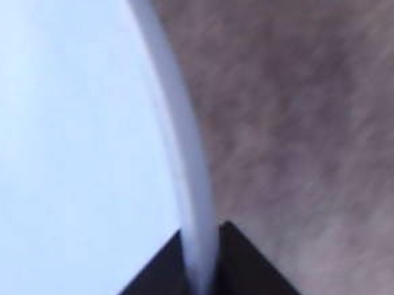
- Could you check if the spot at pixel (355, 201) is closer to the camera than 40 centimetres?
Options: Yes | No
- Yes
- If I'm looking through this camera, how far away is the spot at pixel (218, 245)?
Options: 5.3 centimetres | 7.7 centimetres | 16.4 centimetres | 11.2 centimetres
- 11.2 centimetres
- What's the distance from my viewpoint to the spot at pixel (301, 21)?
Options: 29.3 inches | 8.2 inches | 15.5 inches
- 8.2 inches
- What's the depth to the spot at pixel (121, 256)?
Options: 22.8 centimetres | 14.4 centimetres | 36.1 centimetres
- 14.4 centimetres
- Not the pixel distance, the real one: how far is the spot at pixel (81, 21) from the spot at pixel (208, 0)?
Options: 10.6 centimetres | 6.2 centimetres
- 10.6 centimetres
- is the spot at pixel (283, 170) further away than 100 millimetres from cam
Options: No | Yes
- Yes
